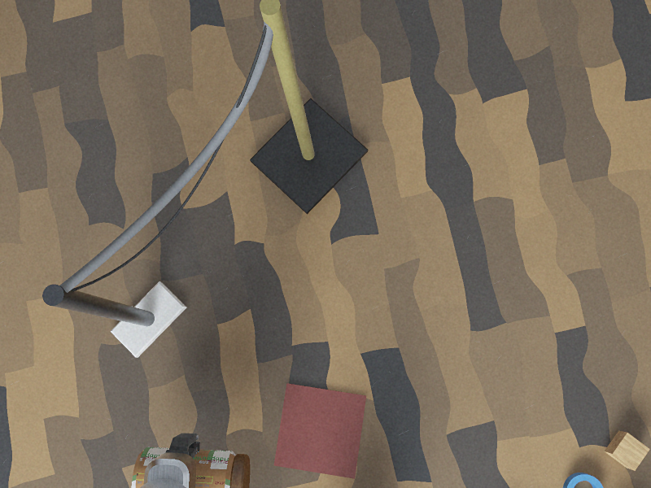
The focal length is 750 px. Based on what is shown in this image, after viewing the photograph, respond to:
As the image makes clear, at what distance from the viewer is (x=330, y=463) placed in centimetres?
99.3

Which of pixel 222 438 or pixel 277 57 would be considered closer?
pixel 277 57

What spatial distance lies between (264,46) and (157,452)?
0.493 meters

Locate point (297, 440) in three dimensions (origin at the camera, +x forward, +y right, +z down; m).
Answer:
(1.000, -0.037, 0.260)

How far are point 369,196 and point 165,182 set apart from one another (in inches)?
11.46

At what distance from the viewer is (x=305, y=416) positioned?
1.004m

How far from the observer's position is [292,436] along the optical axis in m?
1.001

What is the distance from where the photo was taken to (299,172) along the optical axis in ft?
3.448

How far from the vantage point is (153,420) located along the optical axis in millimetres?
1018

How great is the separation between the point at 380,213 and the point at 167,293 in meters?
0.313

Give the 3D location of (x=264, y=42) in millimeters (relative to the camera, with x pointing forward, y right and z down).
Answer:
(670, -54, -179)

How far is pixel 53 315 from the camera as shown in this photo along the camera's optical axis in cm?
105.0

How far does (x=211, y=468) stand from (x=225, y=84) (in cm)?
54.1

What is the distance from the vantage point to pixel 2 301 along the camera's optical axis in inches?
41.62

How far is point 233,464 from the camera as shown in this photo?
87.5 centimetres

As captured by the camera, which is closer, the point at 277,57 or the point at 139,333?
the point at 277,57

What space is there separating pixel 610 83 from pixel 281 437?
0.671 metres

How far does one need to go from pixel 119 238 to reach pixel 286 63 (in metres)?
0.238

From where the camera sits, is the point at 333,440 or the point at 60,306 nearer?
the point at 60,306

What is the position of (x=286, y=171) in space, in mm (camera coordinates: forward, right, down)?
(1052, -55, -102)

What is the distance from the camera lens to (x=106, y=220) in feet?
3.508
